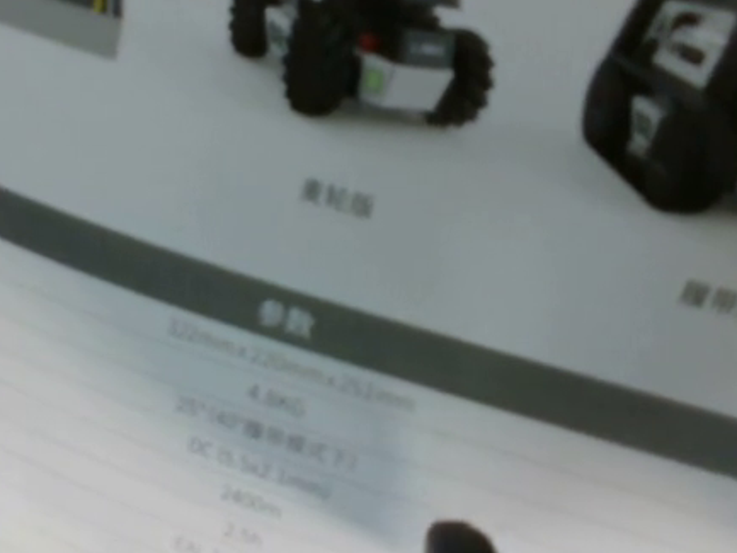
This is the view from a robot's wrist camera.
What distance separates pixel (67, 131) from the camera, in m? Roughly 0.137 metres.
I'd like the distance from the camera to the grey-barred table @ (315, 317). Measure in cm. Roughly 12.9 centimetres.
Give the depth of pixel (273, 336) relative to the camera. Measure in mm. Roughly 132 millimetres.
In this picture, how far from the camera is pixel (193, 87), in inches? Roughly 5.0 inches.
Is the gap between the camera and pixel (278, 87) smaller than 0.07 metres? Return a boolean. False
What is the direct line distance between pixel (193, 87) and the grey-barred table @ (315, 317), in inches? Roughly 1.3 inches.
